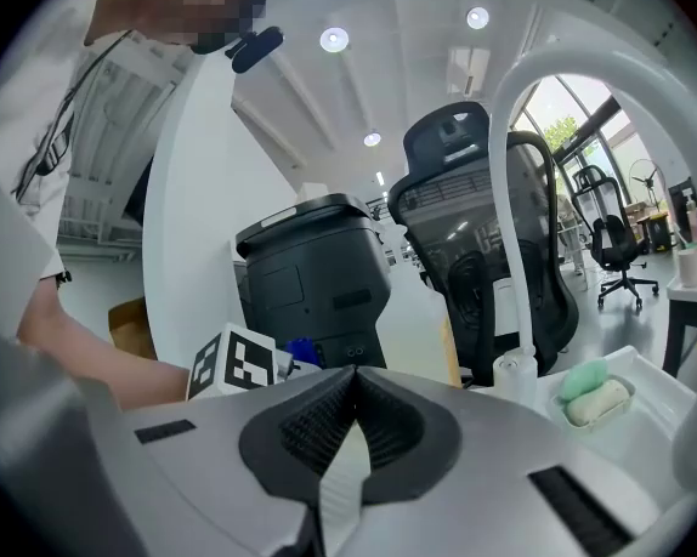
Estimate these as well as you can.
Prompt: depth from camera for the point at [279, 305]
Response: From where the picture was taken, the point at [279, 305] is about 60.9 cm away.

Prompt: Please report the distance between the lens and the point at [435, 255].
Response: The point at [435, 255] is at a depth of 55.6 cm.

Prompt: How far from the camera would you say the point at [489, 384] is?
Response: In camera coordinates, the point at [489, 384] has a depth of 43.0 cm.

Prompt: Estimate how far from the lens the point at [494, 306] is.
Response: Looking through the camera, the point at [494, 306] is about 42.7 cm away.

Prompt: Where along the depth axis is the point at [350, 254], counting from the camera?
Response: In this image, the depth of the point at [350, 254] is roughly 57.5 cm.

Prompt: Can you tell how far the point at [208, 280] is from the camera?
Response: The point at [208, 280] is at a depth of 48.5 cm.

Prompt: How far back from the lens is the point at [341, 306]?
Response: The distance between the lens and the point at [341, 306] is 56.0 cm.

